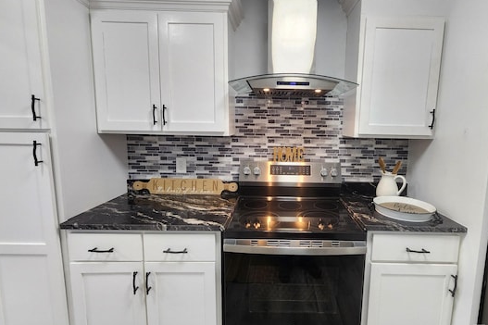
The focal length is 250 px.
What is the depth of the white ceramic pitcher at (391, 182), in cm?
177.4
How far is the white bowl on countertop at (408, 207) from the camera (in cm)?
154.0
